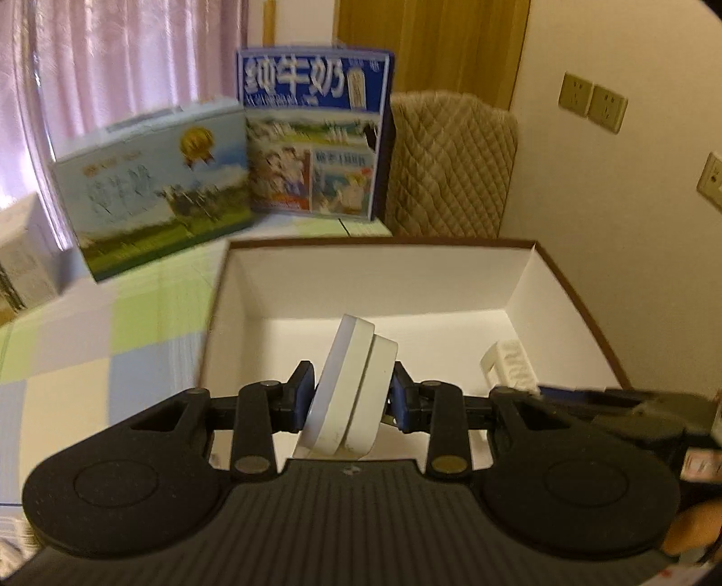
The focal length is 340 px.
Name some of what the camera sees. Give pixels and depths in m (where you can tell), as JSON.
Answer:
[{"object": "quilted beige cover", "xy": [451, 167], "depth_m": 0.689}, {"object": "checked tablecloth", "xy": [90, 337], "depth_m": 0.336}, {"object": "open white box", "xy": [361, 279], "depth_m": 0.362}, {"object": "white plug adapter", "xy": [347, 388], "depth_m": 0.120}, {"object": "strip", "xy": [510, 360]}]

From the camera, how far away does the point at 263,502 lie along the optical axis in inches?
1.93

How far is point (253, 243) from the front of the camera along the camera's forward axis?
0.318m

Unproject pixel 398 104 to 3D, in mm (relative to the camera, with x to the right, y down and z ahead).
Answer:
(84, -331, 545)

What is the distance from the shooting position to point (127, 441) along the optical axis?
5.8 centimetres

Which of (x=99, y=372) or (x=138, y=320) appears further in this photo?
(x=138, y=320)

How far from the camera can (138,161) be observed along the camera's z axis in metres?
0.345

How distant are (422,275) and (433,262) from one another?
0.068 feet

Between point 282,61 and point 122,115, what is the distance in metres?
1.056

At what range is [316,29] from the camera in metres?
0.503

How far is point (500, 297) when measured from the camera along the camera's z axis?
41.1 centimetres

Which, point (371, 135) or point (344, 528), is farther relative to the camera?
point (371, 135)

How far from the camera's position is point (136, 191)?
36.9 centimetres

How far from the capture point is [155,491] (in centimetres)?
4.6

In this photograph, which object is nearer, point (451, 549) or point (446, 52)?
point (451, 549)

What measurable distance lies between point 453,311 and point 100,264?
499mm

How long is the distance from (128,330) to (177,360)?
9.1 cm

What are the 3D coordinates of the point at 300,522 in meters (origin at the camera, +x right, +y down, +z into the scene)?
(-0.009, 0.039, 0.045)
